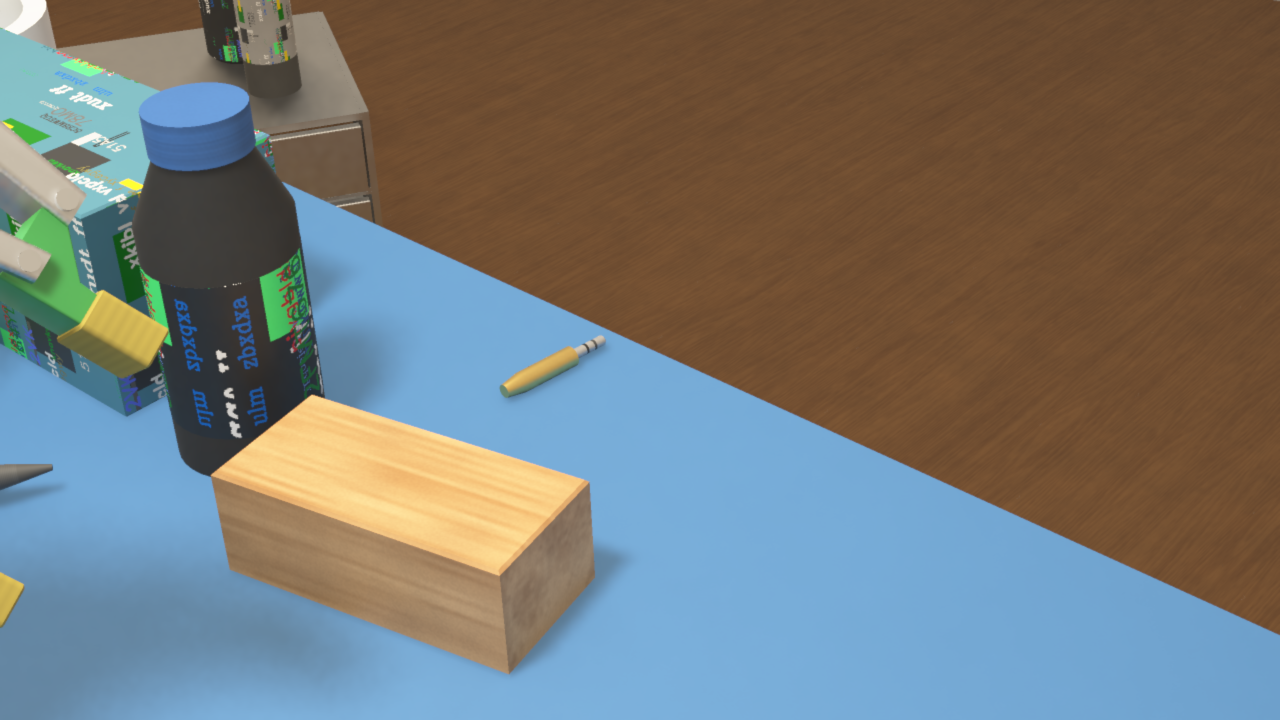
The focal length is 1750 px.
Check whether the width of the block seen at x=408, y=530 is under 10 cm. Return a boolean.
Answer:
true
Give an estimate of the distance between the plug seen at x=548, y=368 and the block seen at x=408, y=530. Roughly is fine.
Answer:
Somewhere around 13 cm.
What depth would a depth sensor at the camera report for the plug? Roughly is fine.
Answer:
It's roughly 56 cm from the lens.
How long is the block seen at x=408, y=530 physically? Roughly is fine.
Answer:
Roughly 10 cm at its longest.
At what distance from the camera does the block seen at x=408, y=530 appear? Roughly is fine.
Answer:
Roughly 44 cm.
